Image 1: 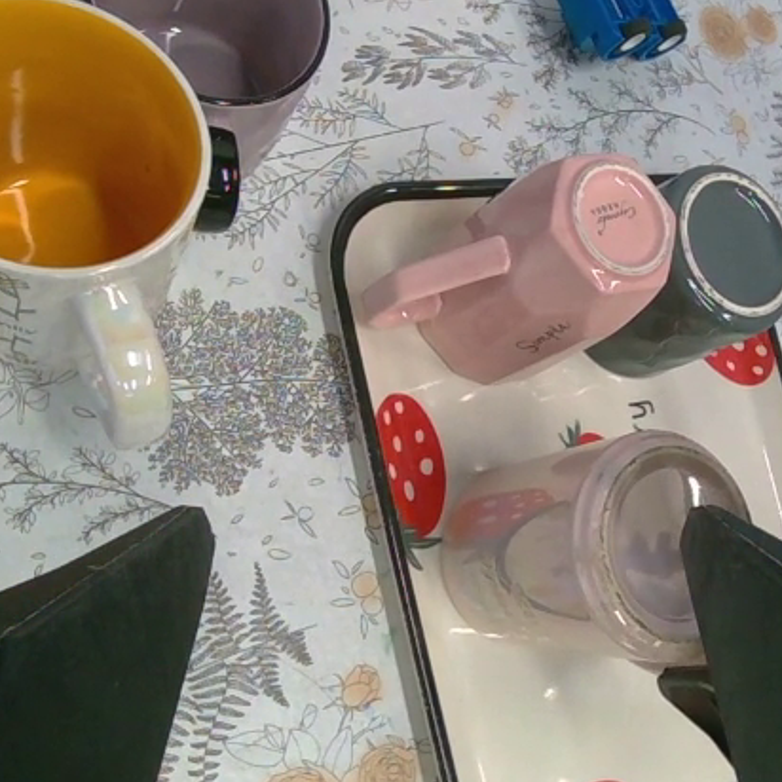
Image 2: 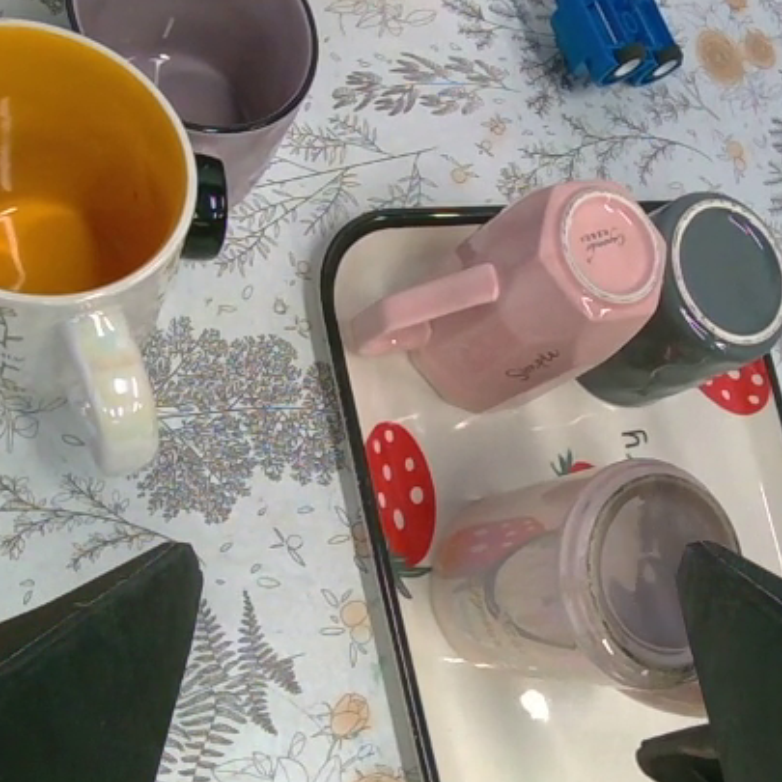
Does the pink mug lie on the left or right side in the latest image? right
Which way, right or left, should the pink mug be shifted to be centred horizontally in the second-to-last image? left
